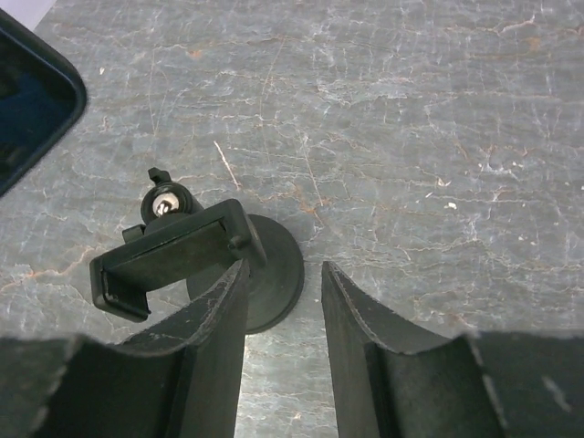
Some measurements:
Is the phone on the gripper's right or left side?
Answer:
To bring the tool in line with the phone, nudge it left.
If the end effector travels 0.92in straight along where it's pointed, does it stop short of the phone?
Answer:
yes
